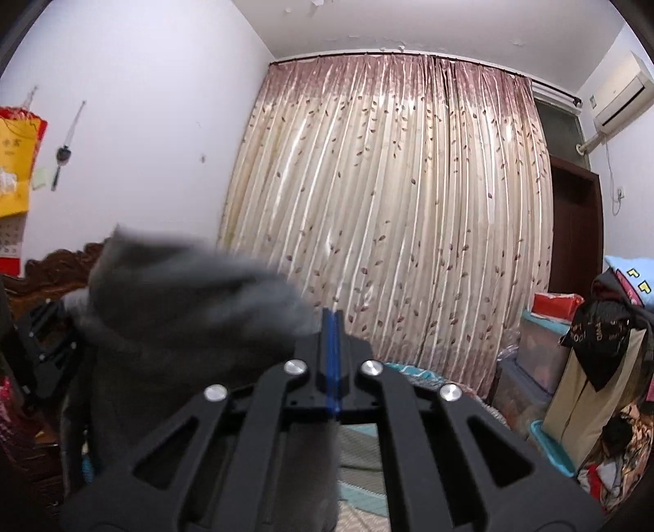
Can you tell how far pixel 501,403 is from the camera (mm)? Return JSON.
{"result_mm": 934}
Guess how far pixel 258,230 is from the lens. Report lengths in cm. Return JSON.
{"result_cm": 168.3}
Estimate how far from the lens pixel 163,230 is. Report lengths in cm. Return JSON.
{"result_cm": 126.1}
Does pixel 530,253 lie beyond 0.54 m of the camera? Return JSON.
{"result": true}
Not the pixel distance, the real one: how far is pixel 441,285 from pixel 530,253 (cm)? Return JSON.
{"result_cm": 61.0}
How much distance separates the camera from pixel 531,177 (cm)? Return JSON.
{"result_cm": 115.6}
